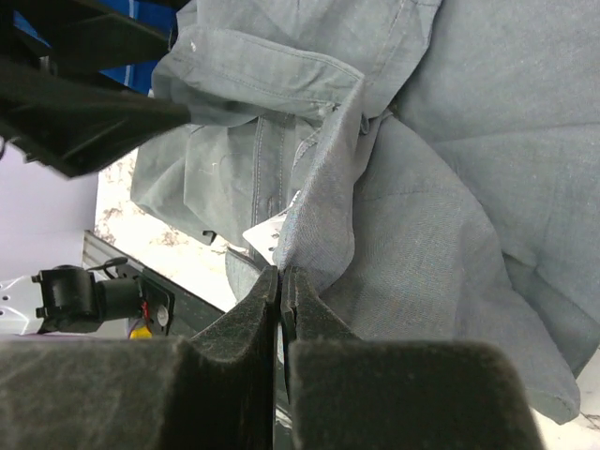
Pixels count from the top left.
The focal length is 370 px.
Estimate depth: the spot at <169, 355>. Roughly 3.3 cm.
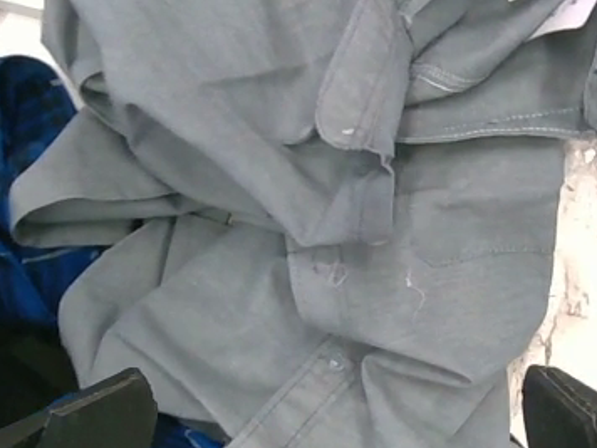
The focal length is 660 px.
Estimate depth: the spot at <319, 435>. Roughly 35.5 cm.
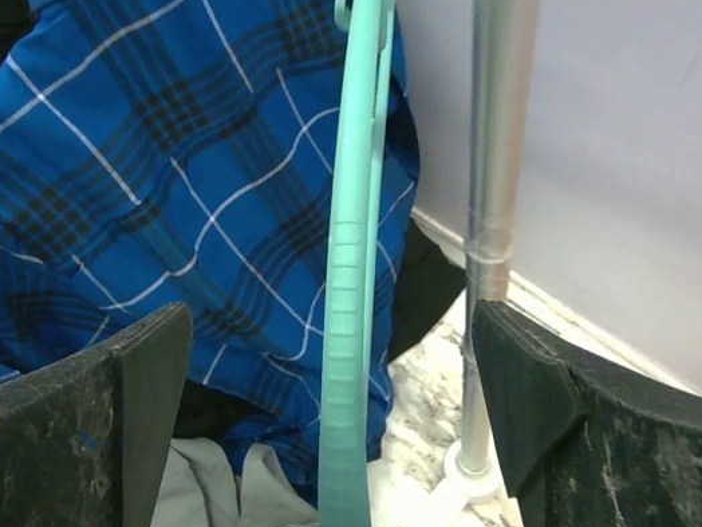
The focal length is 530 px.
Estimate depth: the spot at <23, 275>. Roughly 34.7 cm.
